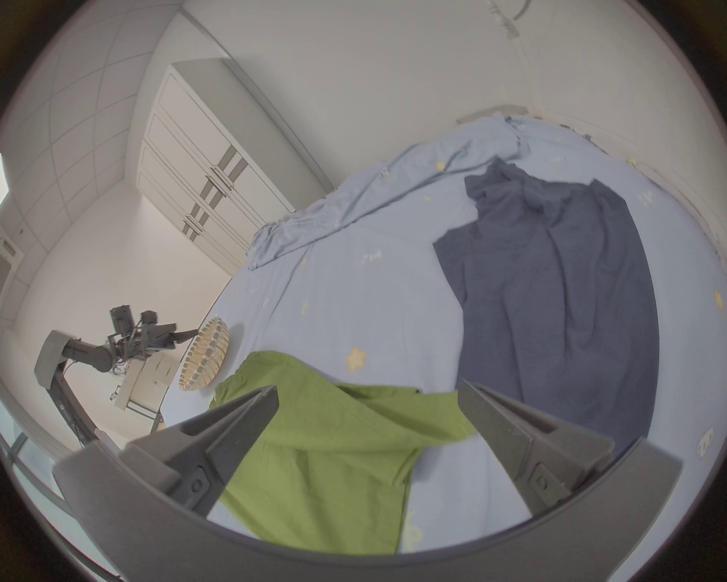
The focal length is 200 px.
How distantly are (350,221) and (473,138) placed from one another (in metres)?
0.472

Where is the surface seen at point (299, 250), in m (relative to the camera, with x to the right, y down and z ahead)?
(-0.253, -0.164, 0.758)

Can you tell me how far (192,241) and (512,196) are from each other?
2740 mm

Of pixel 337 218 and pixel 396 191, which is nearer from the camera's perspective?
pixel 396 191

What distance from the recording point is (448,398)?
179 millimetres

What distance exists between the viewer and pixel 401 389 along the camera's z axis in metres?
0.218

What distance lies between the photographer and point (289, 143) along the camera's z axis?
1330 millimetres

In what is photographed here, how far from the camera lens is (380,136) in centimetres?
122.6

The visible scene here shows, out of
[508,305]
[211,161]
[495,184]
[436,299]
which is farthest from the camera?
[211,161]

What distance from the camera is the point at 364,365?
0.914 ft

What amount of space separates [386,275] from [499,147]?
1.638 feet

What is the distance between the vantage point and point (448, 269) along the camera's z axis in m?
0.300

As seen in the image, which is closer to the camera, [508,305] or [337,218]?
[508,305]

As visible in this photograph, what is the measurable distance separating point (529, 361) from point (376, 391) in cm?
17.9

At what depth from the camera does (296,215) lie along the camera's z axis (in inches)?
39.60

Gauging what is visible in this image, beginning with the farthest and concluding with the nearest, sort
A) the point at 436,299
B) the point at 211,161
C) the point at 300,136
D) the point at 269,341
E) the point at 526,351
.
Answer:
the point at 300,136 → the point at 211,161 → the point at 269,341 → the point at 436,299 → the point at 526,351

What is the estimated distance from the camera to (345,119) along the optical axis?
3.799ft

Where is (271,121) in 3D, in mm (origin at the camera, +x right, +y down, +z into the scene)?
(-727, -1360, 1173)

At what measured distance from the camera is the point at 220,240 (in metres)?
1.690

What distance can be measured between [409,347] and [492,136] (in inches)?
25.48

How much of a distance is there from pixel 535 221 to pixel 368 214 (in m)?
0.473

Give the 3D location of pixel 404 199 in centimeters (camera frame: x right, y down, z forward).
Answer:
(12.7, -27.3, 54.7)

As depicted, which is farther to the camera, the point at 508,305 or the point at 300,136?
the point at 300,136
